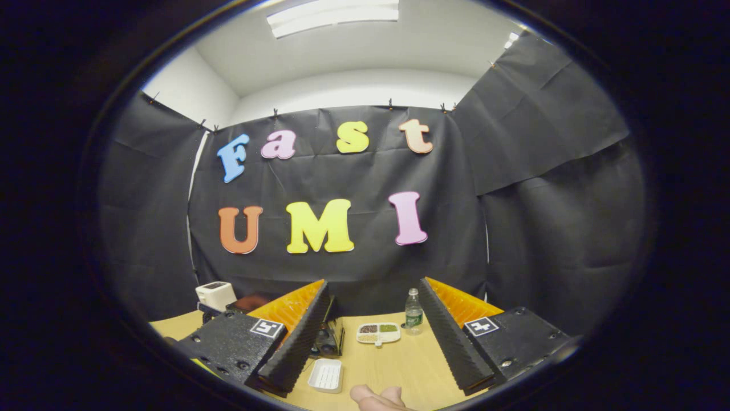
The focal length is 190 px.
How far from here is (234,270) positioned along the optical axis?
0.795 metres

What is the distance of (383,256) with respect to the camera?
88.4 cm

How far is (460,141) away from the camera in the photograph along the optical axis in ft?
3.375

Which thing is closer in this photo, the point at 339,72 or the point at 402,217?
the point at 402,217

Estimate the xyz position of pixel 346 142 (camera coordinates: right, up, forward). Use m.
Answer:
(-0.119, 0.453, 1.034)

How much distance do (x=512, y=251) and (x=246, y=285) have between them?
1.435m

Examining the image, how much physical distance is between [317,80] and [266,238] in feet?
5.036

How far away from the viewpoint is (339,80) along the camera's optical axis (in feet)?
4.014

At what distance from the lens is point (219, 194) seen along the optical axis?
87.3cm

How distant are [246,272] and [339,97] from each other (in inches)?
58.39

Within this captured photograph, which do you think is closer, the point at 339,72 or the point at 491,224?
the point at 491,224

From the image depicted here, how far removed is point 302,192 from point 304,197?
33mm

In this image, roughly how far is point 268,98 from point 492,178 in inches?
75.46

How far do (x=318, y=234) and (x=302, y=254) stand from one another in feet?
0.485

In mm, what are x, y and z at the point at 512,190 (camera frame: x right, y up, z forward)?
(724, 107, 699)

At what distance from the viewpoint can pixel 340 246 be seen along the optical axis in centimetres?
89.7

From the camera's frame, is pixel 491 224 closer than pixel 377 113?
Yes

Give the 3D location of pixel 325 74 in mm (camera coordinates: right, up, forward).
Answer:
(-382, 1450, 1256)

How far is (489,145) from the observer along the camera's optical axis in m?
0.805

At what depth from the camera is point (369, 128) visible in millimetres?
1071

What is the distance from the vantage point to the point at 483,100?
2.382 ft
